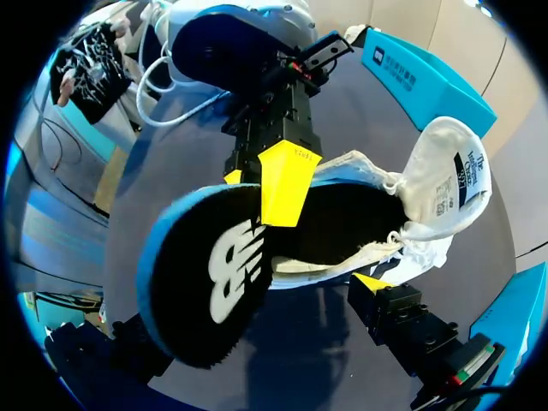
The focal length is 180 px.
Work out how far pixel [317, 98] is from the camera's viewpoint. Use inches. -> Roughly 12.2 in.
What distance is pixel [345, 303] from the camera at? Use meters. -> It's roughly 0.177 m from the lens.
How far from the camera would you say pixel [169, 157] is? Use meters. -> About 0.263 m from the camera.
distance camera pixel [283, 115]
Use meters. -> I'd estimate 0.079 m.
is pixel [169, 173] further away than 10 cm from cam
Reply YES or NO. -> YES
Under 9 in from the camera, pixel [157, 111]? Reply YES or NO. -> NO
